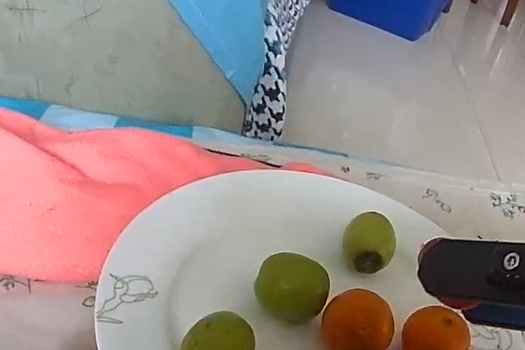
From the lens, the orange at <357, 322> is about 0.23m away.
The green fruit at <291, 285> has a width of 0.03m.
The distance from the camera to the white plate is 0.27m.
